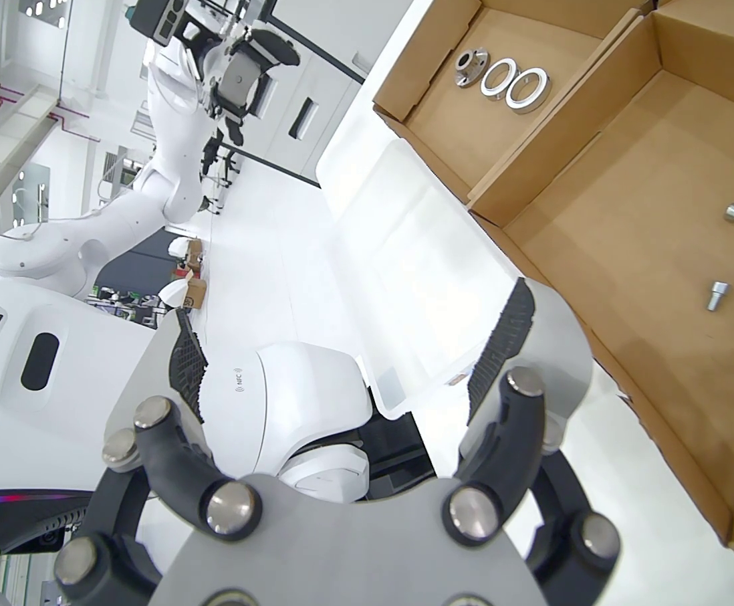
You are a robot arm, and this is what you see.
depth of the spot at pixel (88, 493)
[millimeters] Approx. 327 millimeters.
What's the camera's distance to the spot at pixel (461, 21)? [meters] Approx. 0.457 meters.
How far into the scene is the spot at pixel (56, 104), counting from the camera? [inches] Approx. 206.5 inches.
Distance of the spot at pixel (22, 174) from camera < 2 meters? No.
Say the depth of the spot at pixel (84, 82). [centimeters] Approx. 514.2 centimeters.
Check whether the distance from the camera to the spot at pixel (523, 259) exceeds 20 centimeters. Yes.
